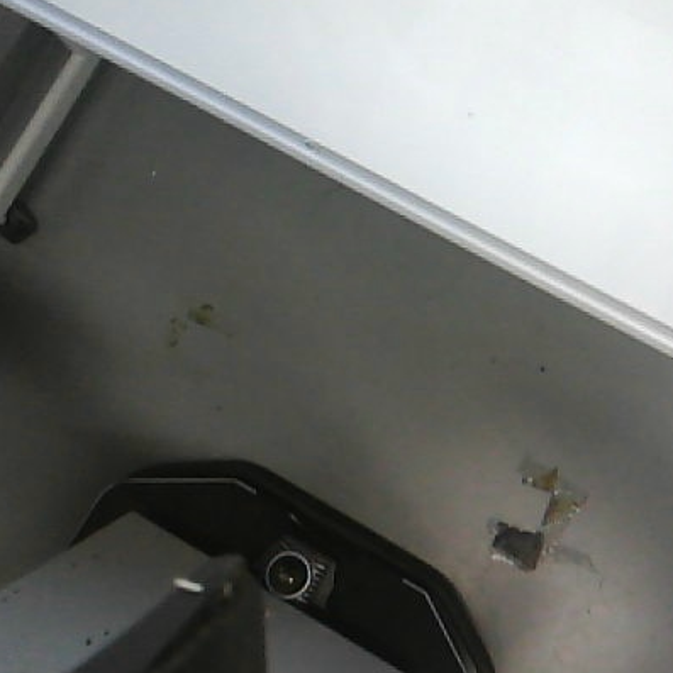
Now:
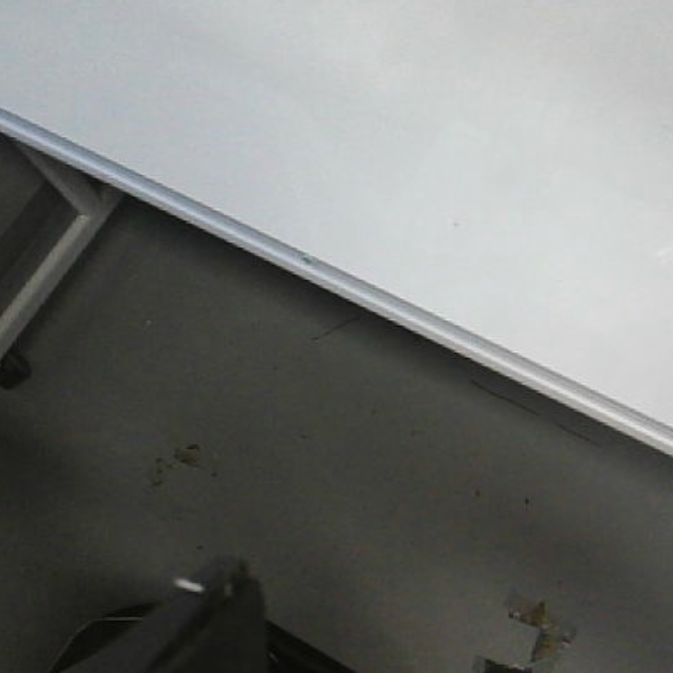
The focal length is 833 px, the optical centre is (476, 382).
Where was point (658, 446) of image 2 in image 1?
[669, 352]
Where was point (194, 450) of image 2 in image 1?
[207, 311]
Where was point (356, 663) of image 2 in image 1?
[373, 522]
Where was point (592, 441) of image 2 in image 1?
hidden
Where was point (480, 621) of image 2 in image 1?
[493, 485]
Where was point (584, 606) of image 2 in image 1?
[596, 473]
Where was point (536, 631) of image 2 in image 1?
[548, 496]
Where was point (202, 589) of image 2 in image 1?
on the gripper
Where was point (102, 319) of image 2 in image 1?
[107, 173]
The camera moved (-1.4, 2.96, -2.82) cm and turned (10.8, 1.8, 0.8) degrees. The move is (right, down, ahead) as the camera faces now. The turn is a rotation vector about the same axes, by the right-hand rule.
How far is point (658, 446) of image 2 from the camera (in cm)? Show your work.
Same point in image 1: (669, 352)
Lens distortion: small
Corrected for the turn = (669, 352) rotated by (-10.8, -1.8, -0.8) degrees = (644, 507)
Parallax in y = 507 - 446 = 61 px
Pixels from centre = 507 - 382 = 125 px
Depth = (focal length * move down - pixels from centre * move ahead) / parallax = (833 * 2.96 - 125 * (-2.82)) / 61 = (2465.68 - (-352.5)) / 61 = 2818.18 / 61 = 46.2 cm
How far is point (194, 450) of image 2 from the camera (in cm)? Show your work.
Same point in image 1: (207, 311)
Lens distortion: small
Corrected for the turn = (207, 311) rotated by (-10.8, -1.8, -0.8) degrees = (177, 473)
Parallax in y = 473 - 450 = 23 px
Pixels from centre = 473 - 382 = 91 px
Depth = (focal length * move down - pixels from centre * move ahead) / parallax = (833 * 2.96 - 91 * (-2.82)) / 23 = (2465.68 - (-256.62)) / 23 = 2722.3 / 23 = 118.4 cm
